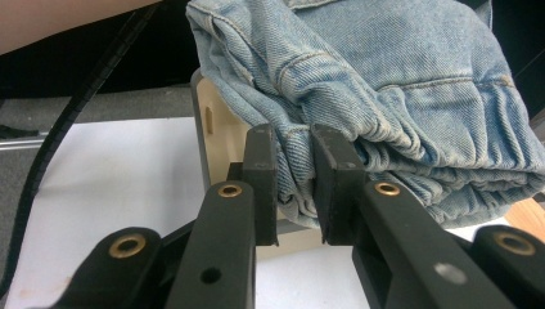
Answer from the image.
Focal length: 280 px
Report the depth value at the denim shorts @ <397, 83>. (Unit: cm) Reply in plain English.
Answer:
From the viewpoint of this photo, the denim shorts @ <397, 83> is 13.2 cm away.
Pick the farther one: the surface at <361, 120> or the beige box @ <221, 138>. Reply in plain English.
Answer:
When the surface at <361, 120> and the beige box @ <221, 138> are compared by camera distance, the farther is the beige box @ <221, 138>.
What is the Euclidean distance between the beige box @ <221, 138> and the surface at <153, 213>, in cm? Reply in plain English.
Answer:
The straight-line distance between the beige box @ <221, 138> and the surface at <153, 213> is 10.9 cm.
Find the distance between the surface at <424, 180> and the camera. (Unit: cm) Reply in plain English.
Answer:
The range from the camera to the surface at <424, 180> is 13.4 cm.
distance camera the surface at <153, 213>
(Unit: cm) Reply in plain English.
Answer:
From the viewpoint of this photo, the surface at <153, 213> is 27.1 cm away.
